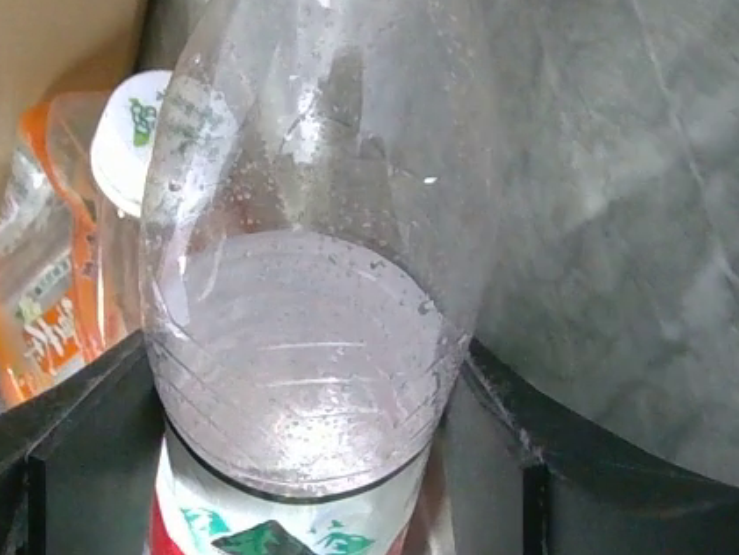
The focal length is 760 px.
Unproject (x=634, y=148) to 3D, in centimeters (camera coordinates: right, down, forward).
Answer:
(3.9, -1.9, 11.2)

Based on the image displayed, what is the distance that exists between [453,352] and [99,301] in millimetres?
116

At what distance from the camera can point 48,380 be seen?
0.274 metres

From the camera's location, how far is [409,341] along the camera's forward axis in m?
0.114

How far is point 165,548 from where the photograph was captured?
0.150 meters

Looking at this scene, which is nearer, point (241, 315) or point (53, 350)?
point (241, 315)

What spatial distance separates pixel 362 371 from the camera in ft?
0.376

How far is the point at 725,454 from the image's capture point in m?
0.115

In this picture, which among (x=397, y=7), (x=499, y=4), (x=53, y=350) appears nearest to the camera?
(x=397, y=7)

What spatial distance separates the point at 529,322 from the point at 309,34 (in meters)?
0.071

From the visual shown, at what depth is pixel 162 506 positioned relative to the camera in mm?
144

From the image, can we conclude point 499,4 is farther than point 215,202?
Yes

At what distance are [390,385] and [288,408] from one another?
0.016 m

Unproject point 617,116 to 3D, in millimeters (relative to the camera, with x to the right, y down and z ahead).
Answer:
(36, -24, 113)

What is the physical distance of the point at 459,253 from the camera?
11.1cm

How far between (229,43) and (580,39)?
0.053m

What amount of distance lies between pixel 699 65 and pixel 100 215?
0.152 m

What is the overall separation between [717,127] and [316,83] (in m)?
0.053

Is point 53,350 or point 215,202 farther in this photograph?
point 53,350

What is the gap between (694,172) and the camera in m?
0.106

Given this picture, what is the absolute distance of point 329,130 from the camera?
0.318 ft

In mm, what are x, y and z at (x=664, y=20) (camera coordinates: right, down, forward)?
(40, -35, 103)

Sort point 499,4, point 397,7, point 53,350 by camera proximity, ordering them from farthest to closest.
point 53,350 > point 499,4 > point 397,7
